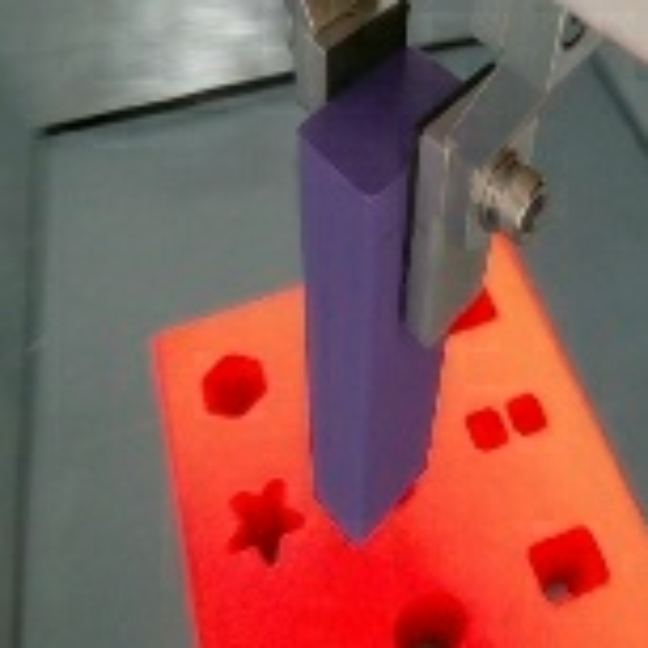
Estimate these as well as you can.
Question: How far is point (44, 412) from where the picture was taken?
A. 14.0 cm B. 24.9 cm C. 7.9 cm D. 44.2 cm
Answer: D. 44.2 cm

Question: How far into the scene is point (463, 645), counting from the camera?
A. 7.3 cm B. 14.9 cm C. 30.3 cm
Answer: C. 30.3 cm

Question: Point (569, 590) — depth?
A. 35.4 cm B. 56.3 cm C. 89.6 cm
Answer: A. 35.4 cm

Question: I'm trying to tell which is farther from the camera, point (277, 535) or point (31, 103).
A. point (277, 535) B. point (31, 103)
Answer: B. point (31, 103)

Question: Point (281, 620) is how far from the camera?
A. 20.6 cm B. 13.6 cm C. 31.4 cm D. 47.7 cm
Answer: C. 31.4 cm

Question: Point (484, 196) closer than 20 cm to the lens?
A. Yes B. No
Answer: A. Yes

